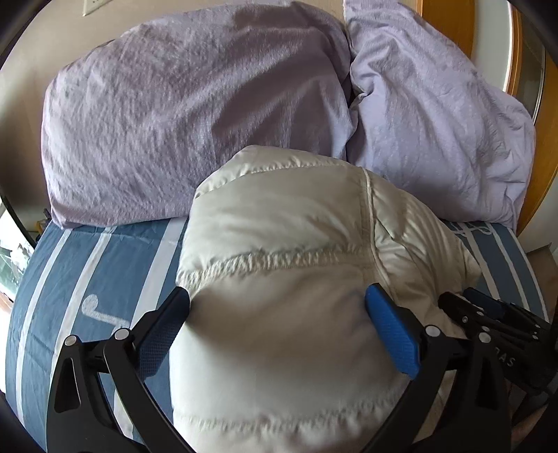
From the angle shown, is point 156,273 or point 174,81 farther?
point 156,273

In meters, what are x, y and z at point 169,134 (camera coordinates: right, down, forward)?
(-0.126, -0.106, 0.209)

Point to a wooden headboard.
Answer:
(450, 21)

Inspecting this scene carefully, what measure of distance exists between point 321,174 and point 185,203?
8.25 inches

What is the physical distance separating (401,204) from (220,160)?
19.8 centimetres

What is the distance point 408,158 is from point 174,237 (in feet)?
1.113

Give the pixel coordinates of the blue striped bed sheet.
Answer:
(80, 264)

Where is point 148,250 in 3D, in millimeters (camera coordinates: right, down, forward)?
(-176, 32, 253)

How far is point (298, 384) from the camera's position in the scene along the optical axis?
0.261 ft

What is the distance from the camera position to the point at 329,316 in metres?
0.100

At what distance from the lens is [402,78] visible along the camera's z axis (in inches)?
8.32

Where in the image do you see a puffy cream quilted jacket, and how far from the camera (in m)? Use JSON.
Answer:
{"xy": [279, 216], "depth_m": 0.121}

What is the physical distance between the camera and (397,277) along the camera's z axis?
4.44 inches

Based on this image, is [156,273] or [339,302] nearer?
[339,302]

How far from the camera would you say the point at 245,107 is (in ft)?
0.706

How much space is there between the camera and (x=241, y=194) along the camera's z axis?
0.444ft

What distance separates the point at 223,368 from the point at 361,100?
33.8 cm

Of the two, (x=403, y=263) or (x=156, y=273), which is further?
(x=156, y=273)

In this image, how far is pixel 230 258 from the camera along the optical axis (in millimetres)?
114

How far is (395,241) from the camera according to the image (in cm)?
12.1
